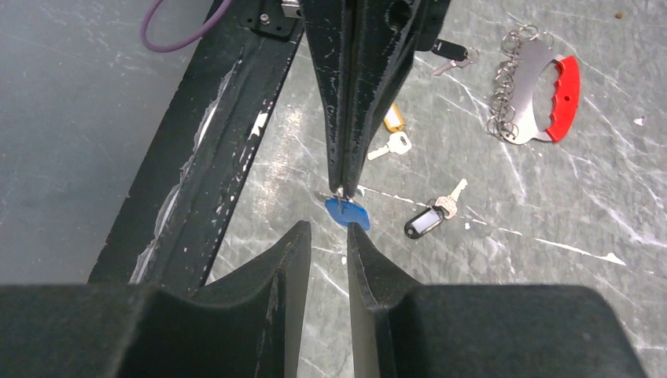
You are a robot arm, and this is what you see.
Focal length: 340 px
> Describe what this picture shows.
A black gripper is held over a grey marbled surface with several tagged keys on it, along with a silver and red metal item with a chain attached.
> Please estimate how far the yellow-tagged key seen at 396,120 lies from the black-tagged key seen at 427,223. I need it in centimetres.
~12.7 cm
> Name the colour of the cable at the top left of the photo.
The cable is purple.
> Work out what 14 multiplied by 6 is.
14 multiplied by 6 is 84.
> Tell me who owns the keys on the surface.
The photo can't show who owns the keys.
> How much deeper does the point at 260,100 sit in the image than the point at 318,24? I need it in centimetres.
~29.9 cm
